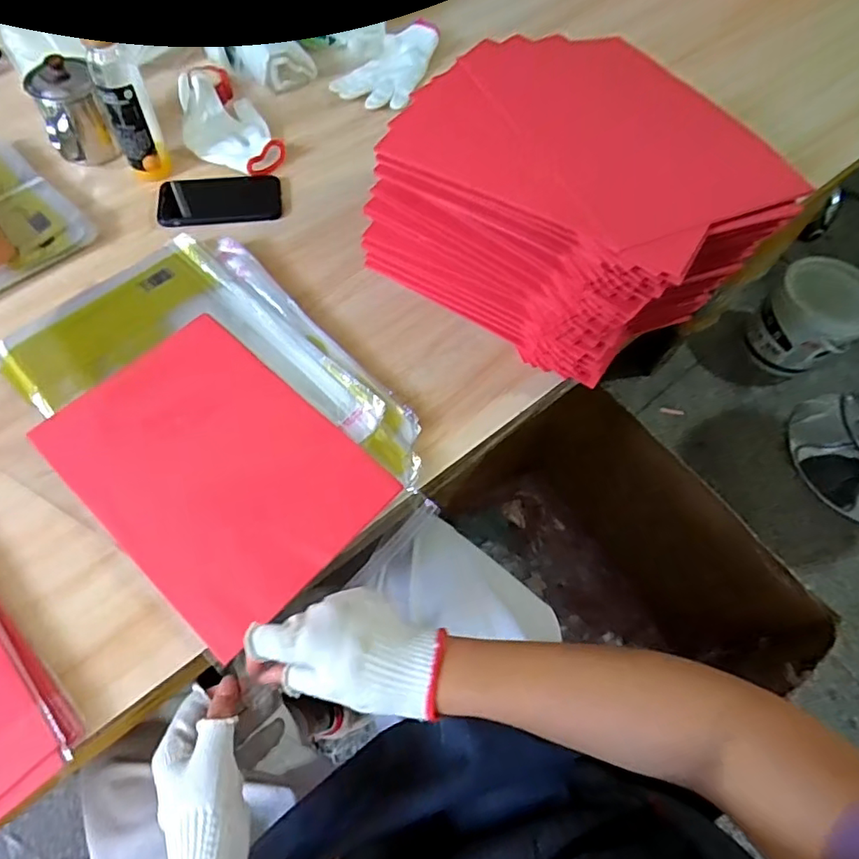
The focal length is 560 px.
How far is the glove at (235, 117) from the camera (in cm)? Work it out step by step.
Edge pixels: (184, 70), (269, 174)
Physical span ≈ 18.1 cm
Span in the image = √((269 - 184)² + (174 - 70)²) = 134 px
Distance from the camera = focal length · physical span / span in the image = 560 · 18.1 / 134 = 75.6 cm
